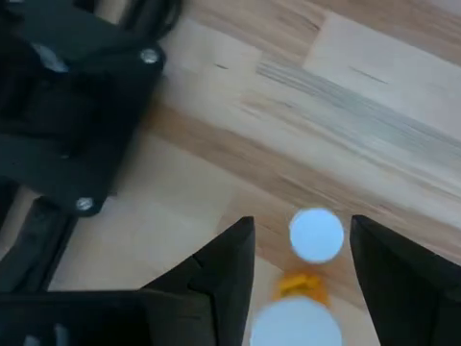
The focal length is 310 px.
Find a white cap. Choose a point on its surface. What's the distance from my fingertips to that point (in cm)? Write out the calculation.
Where the fingertips would meet: pixel (302, 230), depth ≈ 11.0 cm
White cap: pixel (316, 229), depth ≈ 15.3 cm
Forward = object depth − fingertip depth = 15.3 − 11.0 = 4.3 cm
Right of the fingertips ≈ 1.1 cm
Down from the fingertips ≈ 0.7 cm
Straight-line distance = √(forward² + right² + down²) = √(4.3² + 1.1² + 0.7²) = 4.5 cm
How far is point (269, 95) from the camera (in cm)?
21.8
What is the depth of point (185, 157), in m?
0.226
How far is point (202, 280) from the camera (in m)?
0.063
